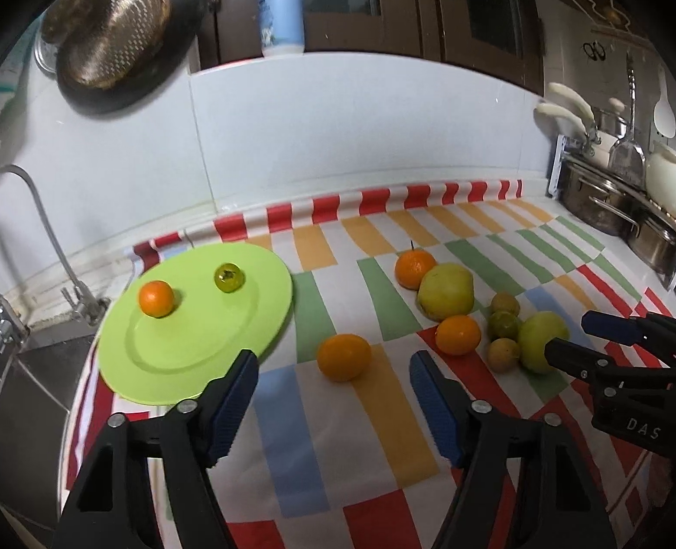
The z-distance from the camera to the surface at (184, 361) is 0.187m.
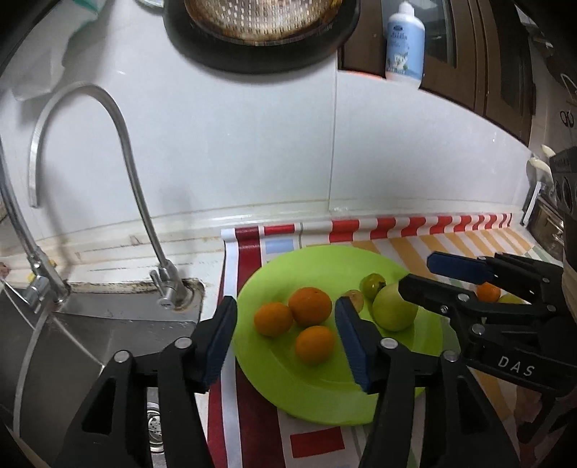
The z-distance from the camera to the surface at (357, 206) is 0.324m.
